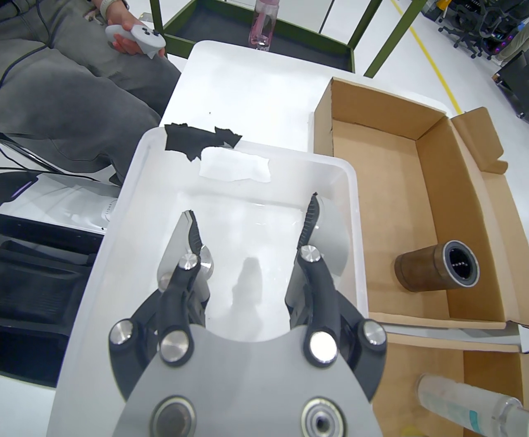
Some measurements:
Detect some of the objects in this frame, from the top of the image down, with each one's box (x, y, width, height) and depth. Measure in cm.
clear plastic bottle: [249, 0, 30, 51], 56.6 cm
green metal cart: [150, 0, 277, 77], 72.6 cm
cardboard box: [314, 78, 215, 251], 32.3 cm
white plastic bin: [48, 128, 320, 309], 26.6 cm
brown metal cylinder: [394, 240, 85, 52], 19.5 cm

